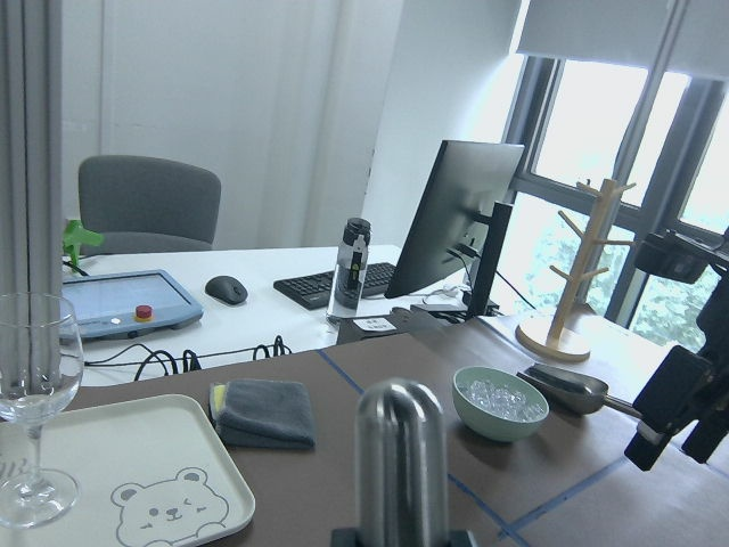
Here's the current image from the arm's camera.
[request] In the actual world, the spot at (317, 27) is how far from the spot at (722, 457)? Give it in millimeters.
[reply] Just about 2371mm.
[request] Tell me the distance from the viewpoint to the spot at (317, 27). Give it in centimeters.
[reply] About 251.2cm from the camera.
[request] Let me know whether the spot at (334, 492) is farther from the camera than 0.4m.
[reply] Yes.
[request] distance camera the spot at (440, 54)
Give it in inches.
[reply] The camera is 94.8in from the spot at (440, 54).
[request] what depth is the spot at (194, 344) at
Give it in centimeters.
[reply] It's 99.8cm away.
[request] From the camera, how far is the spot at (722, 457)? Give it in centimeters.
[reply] It's about 81.1cm away.
